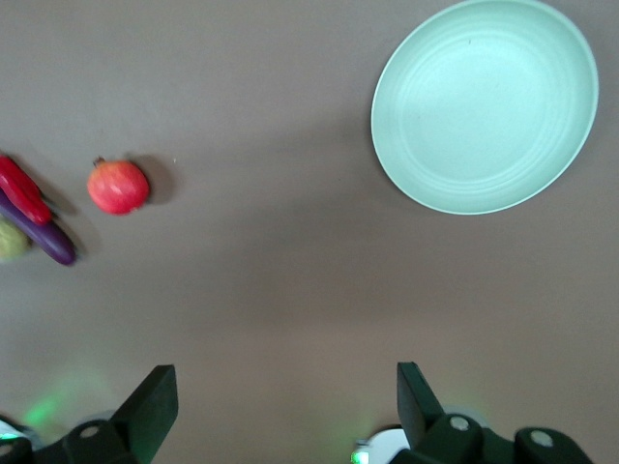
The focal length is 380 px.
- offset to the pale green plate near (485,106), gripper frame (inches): 8.2 right, 6.8 up and 10.8 forward
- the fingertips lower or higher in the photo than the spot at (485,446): higher
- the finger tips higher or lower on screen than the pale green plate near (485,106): lower
